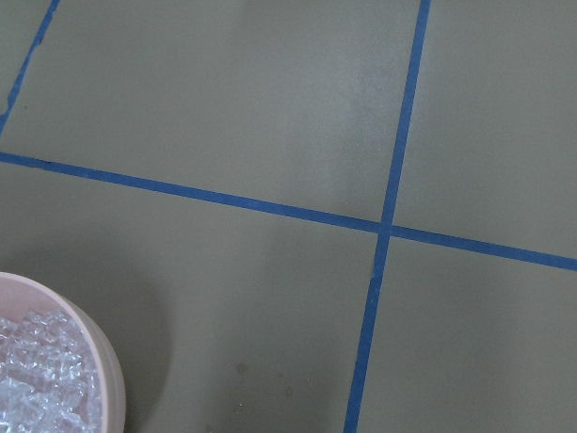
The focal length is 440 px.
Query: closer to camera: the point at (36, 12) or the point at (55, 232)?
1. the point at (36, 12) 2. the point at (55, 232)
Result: 2
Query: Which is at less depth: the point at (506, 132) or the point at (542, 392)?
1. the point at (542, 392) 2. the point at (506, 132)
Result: 1
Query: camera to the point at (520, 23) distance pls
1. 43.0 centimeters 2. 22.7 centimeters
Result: 1
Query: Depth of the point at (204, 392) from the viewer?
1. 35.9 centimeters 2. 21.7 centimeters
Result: 1
